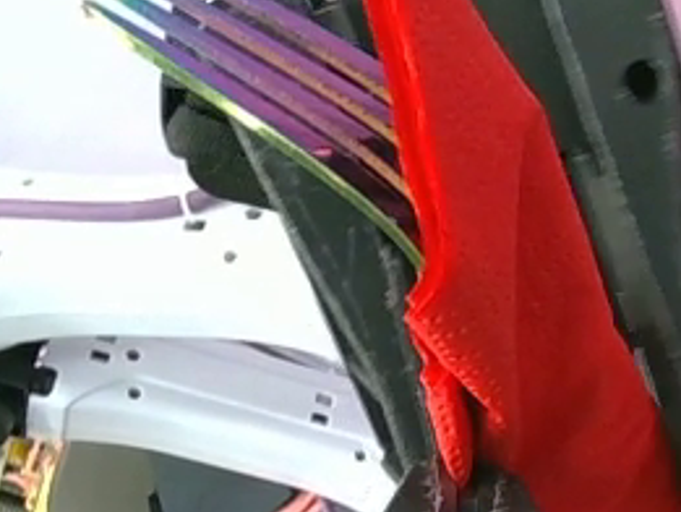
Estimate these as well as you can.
The nearer to the camera, of the spot at pixel (x=507, y=24) and the spot at pixel (x=484, y=429), is the spot at pixel (x=484, y=429).
The nearer to the camera, of the spot at pixel (x=340, y=510) and the spot at pixel (x=14, y=359), is the spot at pixel (x=14, y=359).
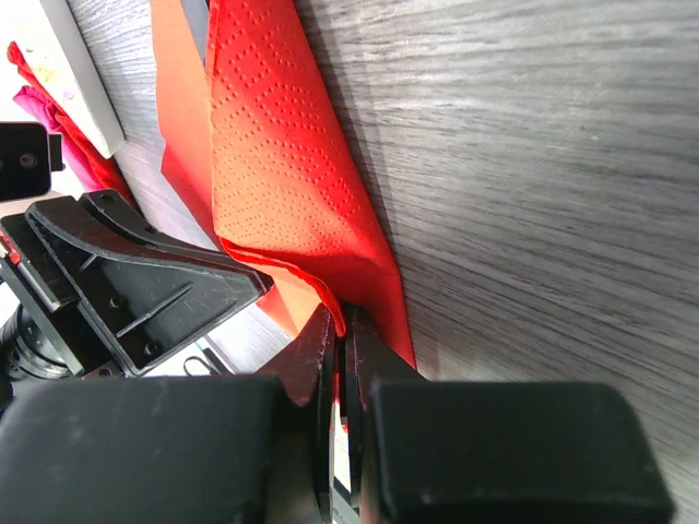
The nearer to the camera, of the spot at pixel (x=457, y=268) and the spot at pixel (x=531, y=413), is the spot at pixel (x=531, y=413).
The nearer to the camera, of the spot at pixel (x=674, y=285) and the spot at pixel (x=111, y=355), is the spot at pixel (x=674, y=285).
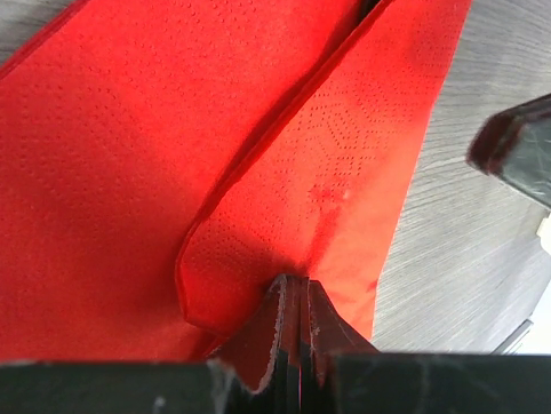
The nearer to the camera, of the spot at pixel (x=418, y=29) and the spot at pixel (x=538, y=61), is the spot at pixel (x=418, y=29).
The nearer to the camera, of the spot at pixel (x=132, y=265) and the spot at pixel (x=494, y=186), is the spot at pixel (x=132, y=265).
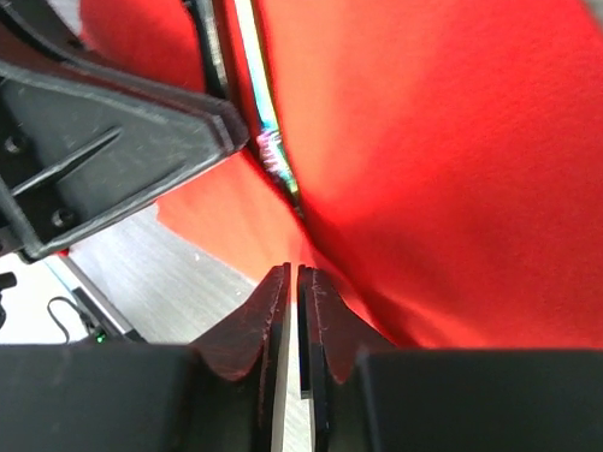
The nearer to the camera, of the spot at pixel (x=128, y=93) and the spot at pixel (x=331, y=355), is the spot at pixel (x=331, y=355).
The nearer to the camera, of the spot at pixel (x=260, y=263) and the spot at pixel (x=17, y=73), is the spot at pixel (x=17, y=73).
